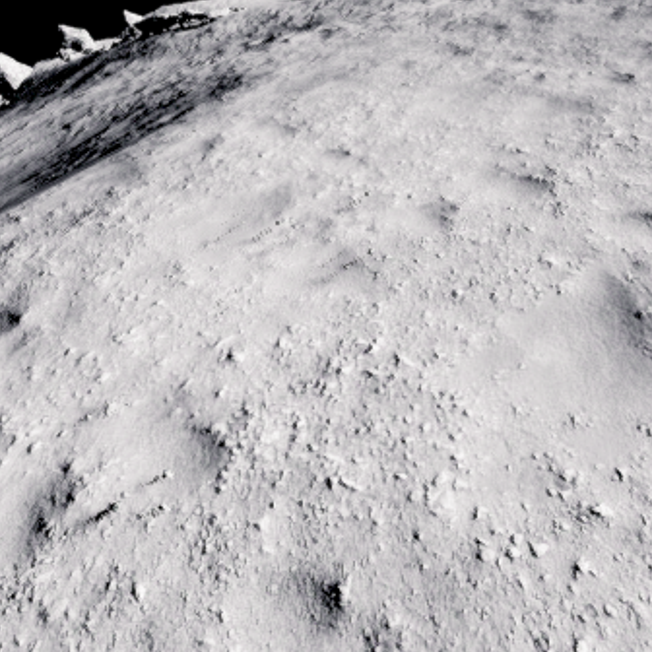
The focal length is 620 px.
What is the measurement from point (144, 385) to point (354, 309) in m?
1.72

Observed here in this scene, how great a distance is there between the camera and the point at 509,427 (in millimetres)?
3954

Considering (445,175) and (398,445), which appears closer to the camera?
(398,445)

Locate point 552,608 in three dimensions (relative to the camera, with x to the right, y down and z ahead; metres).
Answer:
(1.14, 1.40, 3.10)

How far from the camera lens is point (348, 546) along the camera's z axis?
12.2 ft

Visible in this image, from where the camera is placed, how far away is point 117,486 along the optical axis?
456 centimetres

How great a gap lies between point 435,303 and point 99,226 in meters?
4.27

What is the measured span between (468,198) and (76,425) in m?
4.07

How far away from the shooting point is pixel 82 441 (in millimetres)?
4957

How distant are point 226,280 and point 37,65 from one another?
6198cm

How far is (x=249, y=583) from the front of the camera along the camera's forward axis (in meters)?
3.76

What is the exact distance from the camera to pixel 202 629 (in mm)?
3665

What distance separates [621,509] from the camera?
3.34 metres

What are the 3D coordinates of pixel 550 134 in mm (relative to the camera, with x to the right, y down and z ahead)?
(2716, -2327, 7006)

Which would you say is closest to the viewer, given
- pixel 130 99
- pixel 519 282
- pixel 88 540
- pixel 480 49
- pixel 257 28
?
pixel 88 540

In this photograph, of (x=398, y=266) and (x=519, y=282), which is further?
(x=398, y=266)

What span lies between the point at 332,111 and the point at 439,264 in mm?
4863

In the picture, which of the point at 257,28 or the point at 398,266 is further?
the point at 257,28

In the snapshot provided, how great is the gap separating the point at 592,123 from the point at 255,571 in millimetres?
6137

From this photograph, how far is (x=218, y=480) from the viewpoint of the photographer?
14.2ft

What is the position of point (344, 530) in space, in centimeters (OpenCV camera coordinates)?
(14, 117, 378)

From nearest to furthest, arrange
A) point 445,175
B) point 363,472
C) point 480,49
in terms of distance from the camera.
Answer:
point 363,472, point 445,175, point 480,49

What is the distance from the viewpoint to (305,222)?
22.2 ft
